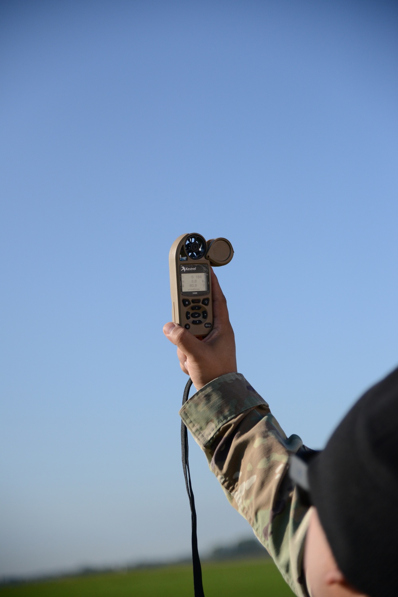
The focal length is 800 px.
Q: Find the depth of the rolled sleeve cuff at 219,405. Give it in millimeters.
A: 844mm
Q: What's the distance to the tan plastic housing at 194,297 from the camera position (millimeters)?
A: 1041mm
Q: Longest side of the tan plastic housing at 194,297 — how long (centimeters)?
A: 13.0cm
